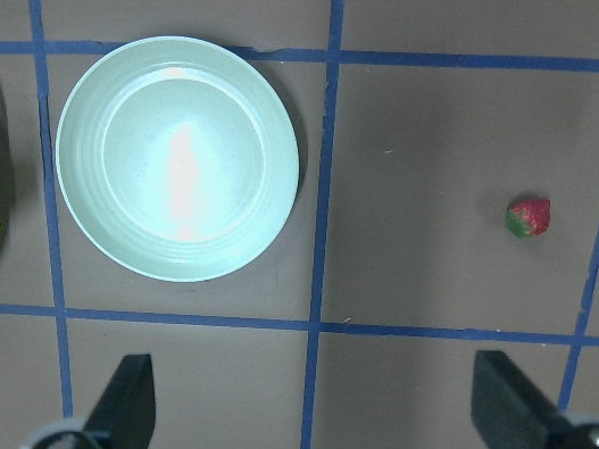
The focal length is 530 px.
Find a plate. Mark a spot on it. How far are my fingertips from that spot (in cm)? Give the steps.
Where the fingertips would meet: at (312, 362), depth ≈ 15.9 cm
Plate: at (177, 147), depth ≈ 44.1 cm
Forward = object depth - fingertip depth = 44.1 - 15.9 = 28.2 cm
Right of the fingertips ≈ -9.1 cm
Down from the fingertips ≈ -11.0 cm
Distance = √(forward² + right² + down²) = √(28.2² + (-9.1)² + (-11.0)²) = 31.6 cm
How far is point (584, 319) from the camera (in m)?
0.475
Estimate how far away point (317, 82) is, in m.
0.426
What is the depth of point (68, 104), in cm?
41.4
